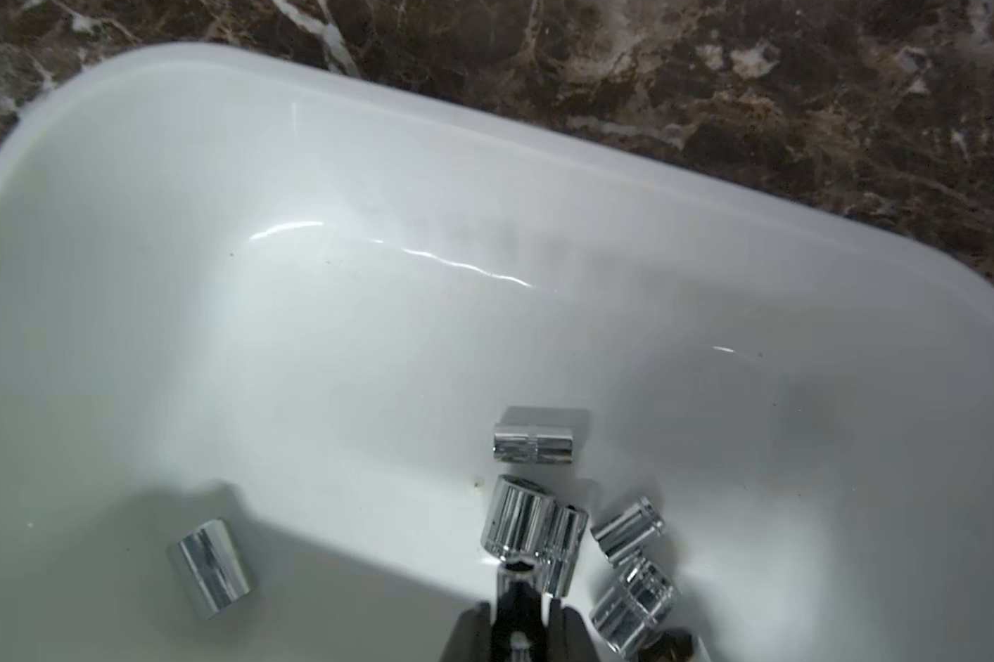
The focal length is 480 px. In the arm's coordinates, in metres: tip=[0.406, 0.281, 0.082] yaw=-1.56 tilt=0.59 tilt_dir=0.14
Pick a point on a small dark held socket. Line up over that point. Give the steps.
Small dark held socket: pixel (515, 580)
Spot straight below the gripper: (515, 623)
Error right in the picture: about -0.001 m
Error up in the picture: about 0.007 m
Picture right, in the arm's axes = (cos(yaw), sin(yaw)) = (cos(-1.56), sin(-1.56)) = (0.011, -1.000)
Picture up, in the arm's axes = (-sin(yaw), cos(yaw)) = (1.000, 0.011)
Move = error right * picture right + error up * picture up = -0.001 * (0.011, -1.000) + 0.007 * (1.000, 0.011) = (0.007, 0.001) m
Target = tip + move = (0.406, 0.281) + (0.007, 0.001) = (0.413, 0.282) m
Length of the move = sqrt(0.007^2 + 0.001^2) = 0.007 m
Lined up before moving (within 0.02 m)? 0.007 < 0.02, so yes
